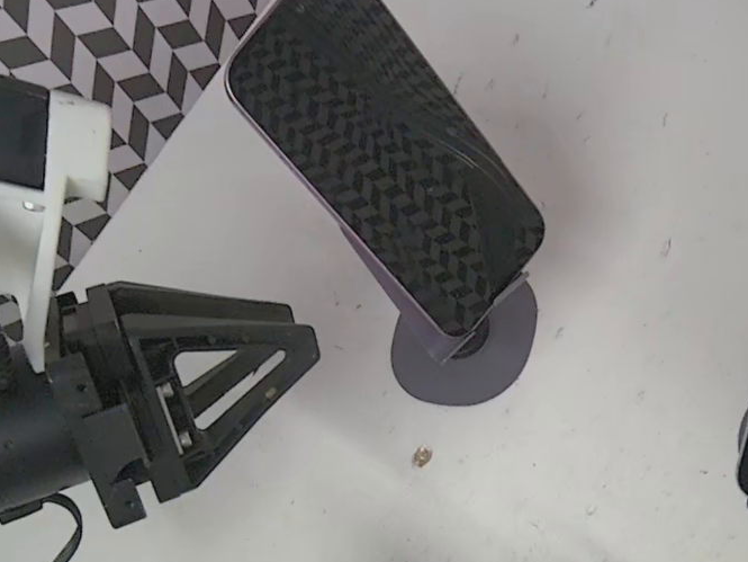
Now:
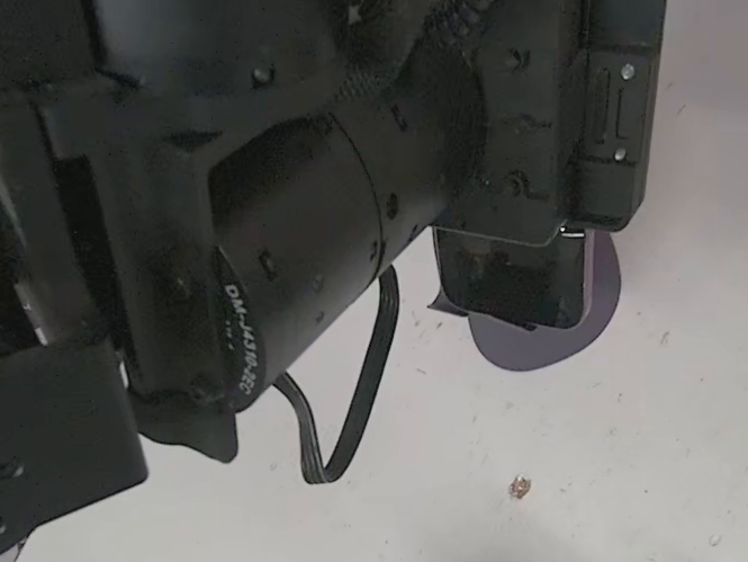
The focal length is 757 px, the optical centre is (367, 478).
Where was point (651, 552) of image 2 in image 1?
[534, 519]
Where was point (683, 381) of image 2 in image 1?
[570, 372]
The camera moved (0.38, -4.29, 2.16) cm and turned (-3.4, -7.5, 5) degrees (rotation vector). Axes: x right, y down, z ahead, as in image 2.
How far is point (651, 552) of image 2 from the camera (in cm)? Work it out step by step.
Same point in image 1: (534, 519)
Lens distortion: small
Without the rotation = (534, 519) rotated by (3.4, 7.5, -5) degrees = (642, 455)
Shift in y = 455 − 552 = -97 px
Pixels from centre = 455 − 478 = -23 px
Depth = (focal length × move down − pixels from centre × move ahead) ÷ shift = (757 × (-4.29) − (-23) × 2.16) ÷ (-97) = (-3247.53 − (-49.68)) ÷ (-97) = -3197.85 ÷ (-97) = 33.0 cm
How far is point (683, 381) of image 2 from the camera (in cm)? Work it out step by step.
Same point in image 1: (570, 372)
Lens distortion: small
Without the rotation = (570, 372) rotated by (3.4, 7.5, -5) degrees = (671, 297)
Shift in y = 297 − 381 = -84 px
Pixels from centre = 297 − 478 = -181 px
Depth = (focal length × move down − pixels from centre × move ahead) ÷ shift = (757 × (-4.29) − (-181) × 2.16) ÷ (-84) = (-3247.53 − (-390.96)) ÷ (-84) = -2856.57 ÷ (-84) = 34.0 cm
